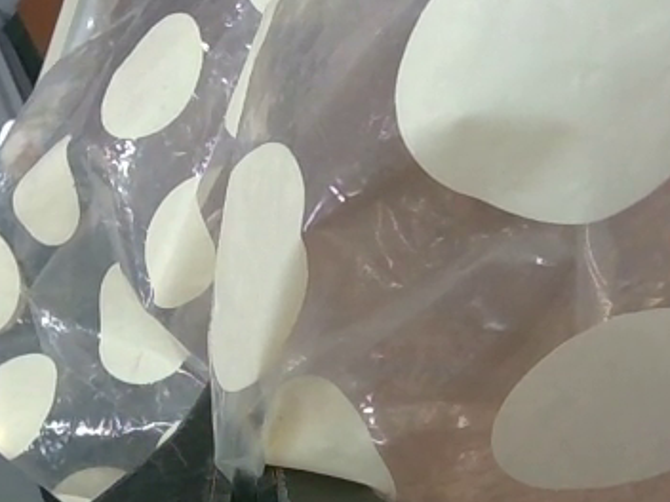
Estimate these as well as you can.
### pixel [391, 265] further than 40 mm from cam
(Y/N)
Y.

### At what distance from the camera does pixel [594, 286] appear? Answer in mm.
100 mm.

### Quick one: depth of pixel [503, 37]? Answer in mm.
100 mm.

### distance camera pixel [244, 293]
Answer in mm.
105 mm.

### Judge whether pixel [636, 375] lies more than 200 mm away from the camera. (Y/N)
N.

